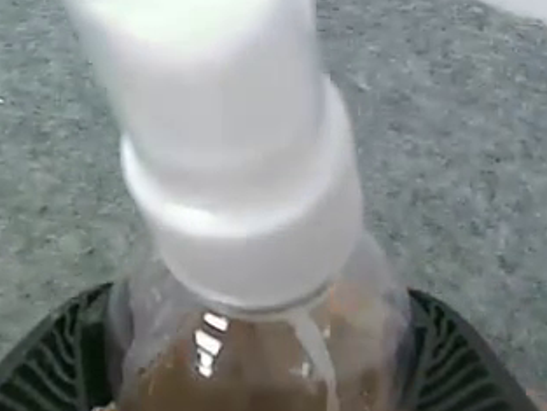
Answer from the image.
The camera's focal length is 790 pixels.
**Tell me how far into the scene the spot at (399, 48) sits, measured from the camera. Report lengths in mm.**
The z-distance from the camera to the spot at (399, 48) is 307 mm.

**Which sits in front relative to the camera, the spot at (546, 53) or the spot at (470, 378)?**
Of the spot at (546, 53) and the spot at (470, 378), nearest the camera position is the spot at (470, 378).

**Distance, the spot at (443, 203) to the spot at (222, 326)? Report lengths in mm.**
The vector from the spot at (443, 203) to the spot at (222, 326) has a length of 177 mm.

**The spot at (152, 364) is how far from the camera? Report lengths in mm.**
The range from the camera to the spot at (152, 364) is 110 mm.

